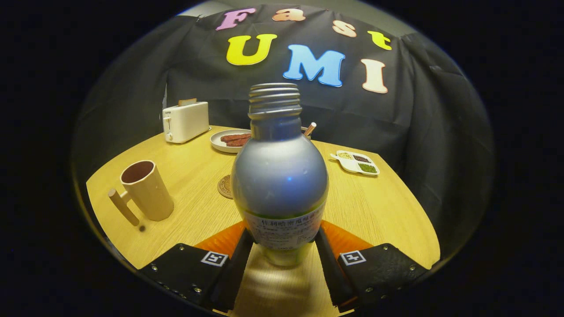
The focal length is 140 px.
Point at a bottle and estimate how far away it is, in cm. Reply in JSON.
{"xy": [279, 176], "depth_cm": 7.1}
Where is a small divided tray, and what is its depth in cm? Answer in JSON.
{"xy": [356, 163], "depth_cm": 45.0}
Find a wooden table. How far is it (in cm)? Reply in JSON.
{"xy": [375, 206], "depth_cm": 28.2}
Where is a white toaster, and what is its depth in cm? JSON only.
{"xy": [185, 122], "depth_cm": 44.9}
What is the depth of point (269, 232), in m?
0.086
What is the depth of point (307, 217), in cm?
8.2
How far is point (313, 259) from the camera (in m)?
0.162
